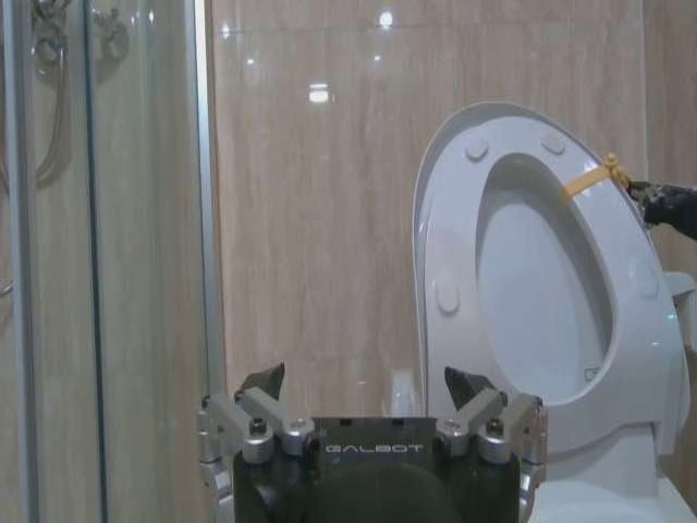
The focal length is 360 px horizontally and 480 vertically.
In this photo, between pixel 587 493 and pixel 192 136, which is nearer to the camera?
pixel 587 493

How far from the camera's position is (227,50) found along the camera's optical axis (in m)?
0.821

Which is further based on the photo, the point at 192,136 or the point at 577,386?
the point at 192,136

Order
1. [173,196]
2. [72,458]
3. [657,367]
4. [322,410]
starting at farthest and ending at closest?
[322,410] → [173,196] → [657,367] → [72,458]

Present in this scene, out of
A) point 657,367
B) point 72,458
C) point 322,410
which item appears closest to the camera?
point 72,458

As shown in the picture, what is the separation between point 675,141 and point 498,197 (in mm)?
561

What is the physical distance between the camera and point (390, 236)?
81.4 cm

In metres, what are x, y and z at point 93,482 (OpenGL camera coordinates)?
(-0.276, -0.172, -0.378)

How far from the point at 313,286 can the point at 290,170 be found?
208mm

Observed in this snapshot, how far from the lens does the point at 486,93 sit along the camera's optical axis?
0.854 m

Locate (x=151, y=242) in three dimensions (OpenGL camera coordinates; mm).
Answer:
(-308, 32, -547)

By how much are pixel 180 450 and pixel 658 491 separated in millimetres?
759

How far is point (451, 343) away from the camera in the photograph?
0.479m

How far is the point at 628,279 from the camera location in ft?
1.624

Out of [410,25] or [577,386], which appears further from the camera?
[410,25]

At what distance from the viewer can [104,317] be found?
404mm

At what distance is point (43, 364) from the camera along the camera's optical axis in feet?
1.105

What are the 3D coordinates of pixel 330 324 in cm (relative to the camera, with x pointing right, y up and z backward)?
(-4.3, -9.2, -79.1)

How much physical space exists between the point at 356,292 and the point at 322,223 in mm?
141

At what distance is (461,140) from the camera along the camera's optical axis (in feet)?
1.852

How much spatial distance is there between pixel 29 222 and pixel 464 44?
867 mm

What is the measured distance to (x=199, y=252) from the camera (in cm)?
71.8

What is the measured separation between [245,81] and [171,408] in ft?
1.833
